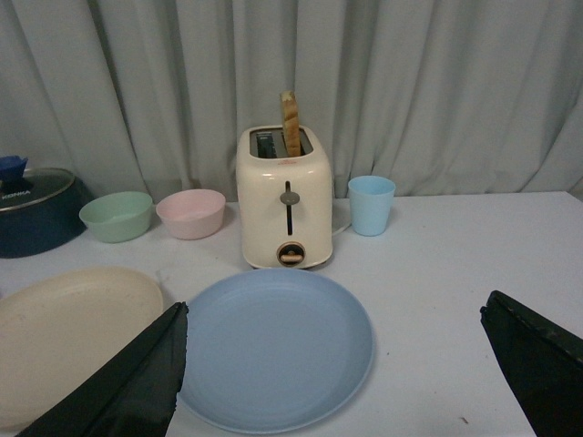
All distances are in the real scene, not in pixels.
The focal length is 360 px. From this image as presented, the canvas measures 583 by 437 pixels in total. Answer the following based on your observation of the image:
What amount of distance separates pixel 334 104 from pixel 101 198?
45.2cm

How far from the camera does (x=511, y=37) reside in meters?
0.565

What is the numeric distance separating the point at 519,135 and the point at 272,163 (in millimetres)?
498

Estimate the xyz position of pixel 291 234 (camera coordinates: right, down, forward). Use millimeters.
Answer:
(0, 15, 487)

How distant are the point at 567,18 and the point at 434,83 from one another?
0.212 m

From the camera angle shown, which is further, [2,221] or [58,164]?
[58,164]

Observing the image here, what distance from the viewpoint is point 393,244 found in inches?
23.45

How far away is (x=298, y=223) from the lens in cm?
48.2

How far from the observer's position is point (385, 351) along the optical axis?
1.333ft

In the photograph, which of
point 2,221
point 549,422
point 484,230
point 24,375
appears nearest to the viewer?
point 549,422

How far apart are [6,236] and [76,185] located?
0.136 metres

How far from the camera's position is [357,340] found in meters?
0.410

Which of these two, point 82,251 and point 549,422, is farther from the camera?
point 82,251

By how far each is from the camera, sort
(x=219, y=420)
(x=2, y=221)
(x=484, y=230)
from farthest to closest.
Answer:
(x=484, y=230) > (x=2, y=221) > (x=219, y=420)

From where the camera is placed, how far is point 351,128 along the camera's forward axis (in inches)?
25.38

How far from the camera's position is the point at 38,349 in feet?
1.366

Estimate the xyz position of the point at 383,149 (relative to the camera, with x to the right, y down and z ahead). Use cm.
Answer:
(16.7, -13.4, 66.5)

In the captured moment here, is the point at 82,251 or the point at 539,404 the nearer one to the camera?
the point at 539,404

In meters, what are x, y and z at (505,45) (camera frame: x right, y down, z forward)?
(0.339, -0.282, 0.571)

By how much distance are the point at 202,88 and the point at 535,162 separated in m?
0.640

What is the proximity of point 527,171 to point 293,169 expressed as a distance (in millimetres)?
537

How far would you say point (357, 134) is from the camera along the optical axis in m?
0.647

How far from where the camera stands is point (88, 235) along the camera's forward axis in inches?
25.35
